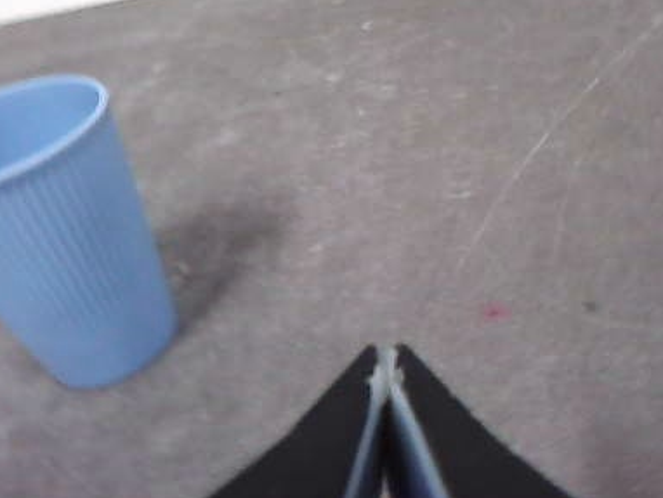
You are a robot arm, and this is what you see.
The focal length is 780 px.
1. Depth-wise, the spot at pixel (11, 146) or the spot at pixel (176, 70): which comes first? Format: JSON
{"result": "spot at pixel (11, 146)"}
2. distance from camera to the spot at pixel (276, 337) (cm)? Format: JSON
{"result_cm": 32.8}
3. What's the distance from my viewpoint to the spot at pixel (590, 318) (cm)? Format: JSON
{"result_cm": 28.8}
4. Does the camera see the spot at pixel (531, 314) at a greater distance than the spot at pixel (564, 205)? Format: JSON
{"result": false}
